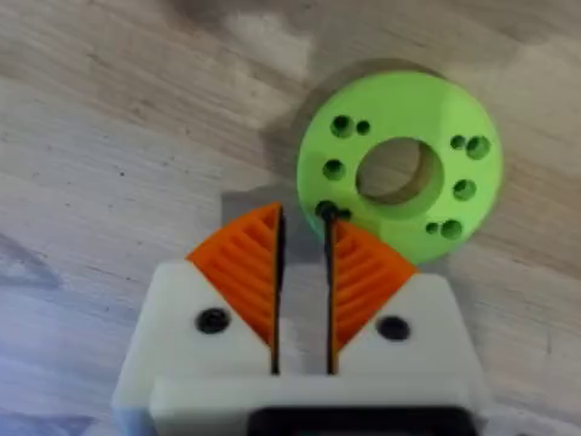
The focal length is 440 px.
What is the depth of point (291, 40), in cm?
19.8
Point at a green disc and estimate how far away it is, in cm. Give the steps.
Location: (404, 104)
Opposite edges: (307, 132), (496, 192)
Span in pixels = √((496 − 307)² + (192 − 132)²) = 198 px
Physical span ≈ 8.9 cm
Depth = focal length × physical span / span in pixels = 440 × 8.9 / 198 = 19.8 cm
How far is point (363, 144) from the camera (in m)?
0.193
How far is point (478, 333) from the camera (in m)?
0.246
